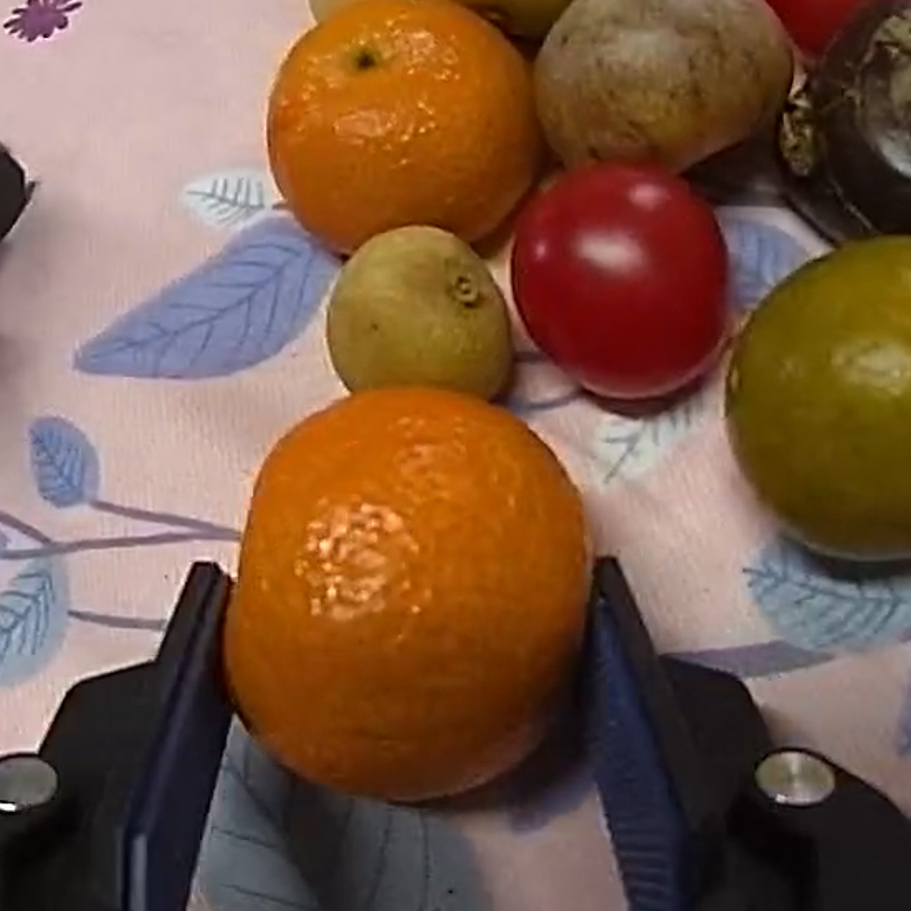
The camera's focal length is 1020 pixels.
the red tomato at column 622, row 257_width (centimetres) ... 3
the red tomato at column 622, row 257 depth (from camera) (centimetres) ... 13
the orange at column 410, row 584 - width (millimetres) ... 38
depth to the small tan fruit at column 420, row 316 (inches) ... 5
